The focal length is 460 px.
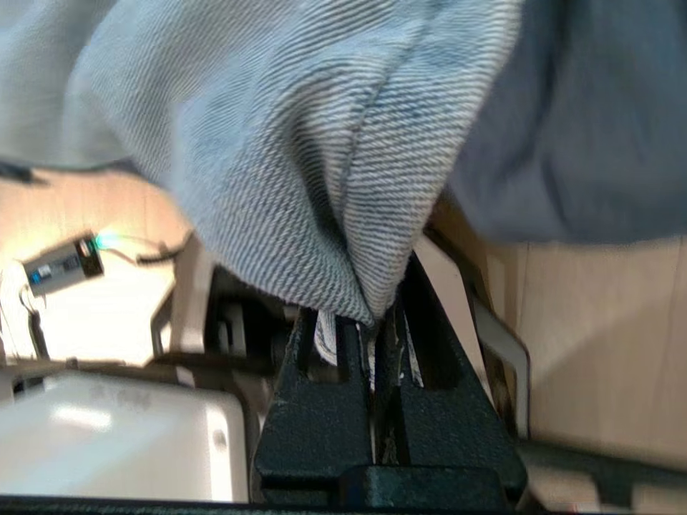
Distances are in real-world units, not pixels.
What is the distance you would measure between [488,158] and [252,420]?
0.247m

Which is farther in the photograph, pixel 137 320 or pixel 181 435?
pixel 137 320

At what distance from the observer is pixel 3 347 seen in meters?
1.330

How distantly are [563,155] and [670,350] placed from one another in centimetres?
61.6

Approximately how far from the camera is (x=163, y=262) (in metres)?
1.040

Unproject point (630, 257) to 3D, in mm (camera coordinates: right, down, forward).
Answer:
(423, -1, 698)

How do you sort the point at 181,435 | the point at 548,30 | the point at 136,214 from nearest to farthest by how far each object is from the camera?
the point at 548,30, the point at 181,435, the point at 136,214

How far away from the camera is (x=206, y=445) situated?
0.330 m

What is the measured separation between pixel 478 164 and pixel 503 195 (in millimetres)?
31

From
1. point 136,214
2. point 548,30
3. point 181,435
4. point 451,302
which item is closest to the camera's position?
point 548,30

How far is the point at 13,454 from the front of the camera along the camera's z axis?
27.7 centimetres

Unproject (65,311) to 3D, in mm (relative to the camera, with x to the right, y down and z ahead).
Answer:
(-760, 147, 1220)

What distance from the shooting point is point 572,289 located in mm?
738

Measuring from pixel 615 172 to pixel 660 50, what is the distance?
0.241 feet

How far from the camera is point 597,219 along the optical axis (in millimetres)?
328

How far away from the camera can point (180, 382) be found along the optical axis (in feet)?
1.228

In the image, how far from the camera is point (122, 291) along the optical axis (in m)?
1.117

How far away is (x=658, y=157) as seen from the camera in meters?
0.230

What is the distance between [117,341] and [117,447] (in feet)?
3.238

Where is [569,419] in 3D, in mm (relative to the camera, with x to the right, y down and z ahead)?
(374, 268, 776)

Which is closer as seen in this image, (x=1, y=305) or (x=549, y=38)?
(x=549, y=38)

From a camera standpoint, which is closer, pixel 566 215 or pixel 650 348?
pixel 566 215

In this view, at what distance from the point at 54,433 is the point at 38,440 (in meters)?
0.012
